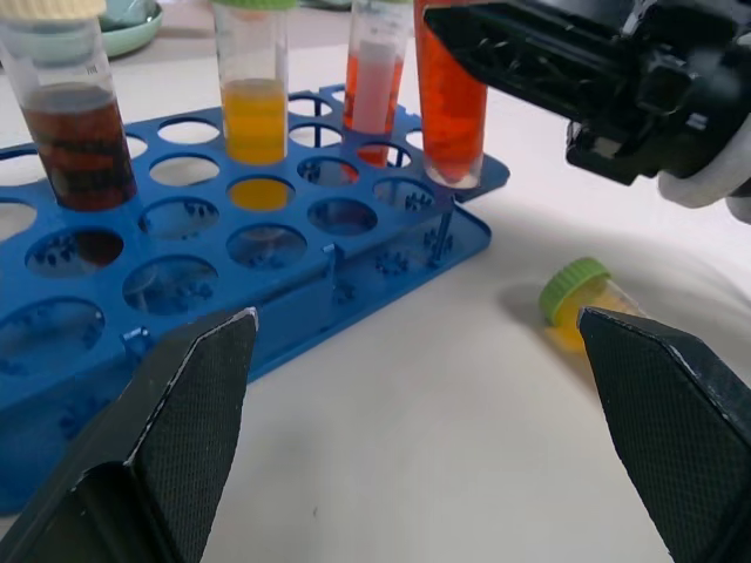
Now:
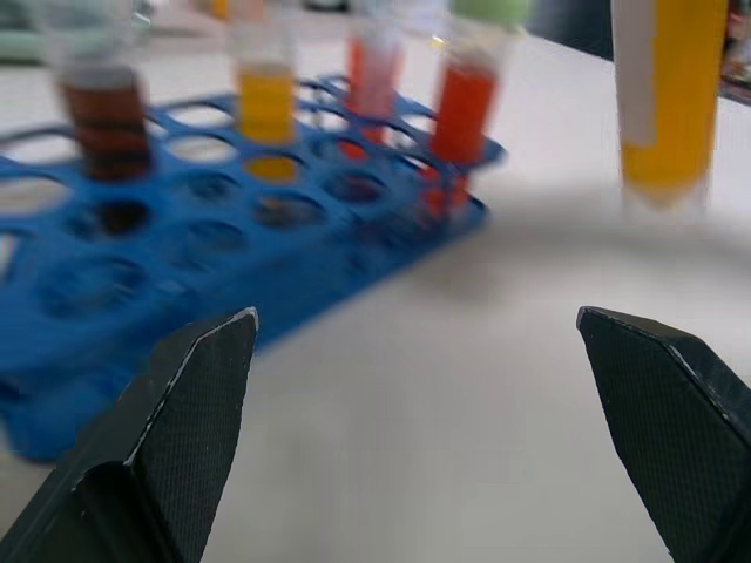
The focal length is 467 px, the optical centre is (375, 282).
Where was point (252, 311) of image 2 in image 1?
on the gripper
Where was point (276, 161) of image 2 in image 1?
[263, 184]
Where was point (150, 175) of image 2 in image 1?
[127, 201]
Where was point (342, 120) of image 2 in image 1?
[338, 137]
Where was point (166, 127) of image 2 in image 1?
[150, 144]
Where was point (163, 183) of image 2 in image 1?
[139, 210]
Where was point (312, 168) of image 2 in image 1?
[300, 193]
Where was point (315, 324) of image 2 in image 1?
[297, 361]
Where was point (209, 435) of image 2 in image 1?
on the gripper
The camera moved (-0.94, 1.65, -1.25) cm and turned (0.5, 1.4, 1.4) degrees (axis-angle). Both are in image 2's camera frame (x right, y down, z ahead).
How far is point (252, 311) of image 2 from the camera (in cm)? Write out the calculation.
Match in image 1: it moves with the camera, so can't triangulate
Depth ≈ 9.9 cm
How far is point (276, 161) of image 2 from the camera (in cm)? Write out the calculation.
Match in image 1: (263, 184)
Lens distortion: small
Corrected for the turn = (263, 184) rotated by (-0.5, -1.4, -1.4) degrees = (249, 191)
Shift in y = 191 − 161 = 30 px
Pixels from centre = 191 − 282 = -91 px
Depth = (focal length × move down − pixels from centre × move ahead) ÷ shift = (467 × 1.65 − (-91) × (-1.25)) ÷ 30 = (770.55 − 113.75) ÷ 30 = 656.8 ÷ 30 = 21.9 cm
